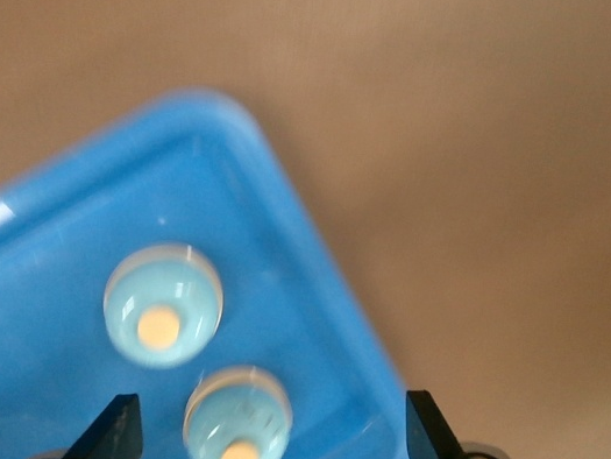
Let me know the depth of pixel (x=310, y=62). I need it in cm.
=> 25.6
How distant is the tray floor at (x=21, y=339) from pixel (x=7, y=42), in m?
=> 0.159
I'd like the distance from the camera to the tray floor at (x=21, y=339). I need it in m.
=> 0.250
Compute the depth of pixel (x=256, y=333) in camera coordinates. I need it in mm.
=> 277
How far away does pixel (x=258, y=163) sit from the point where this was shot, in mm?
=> 229
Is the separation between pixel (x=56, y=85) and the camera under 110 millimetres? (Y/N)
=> N
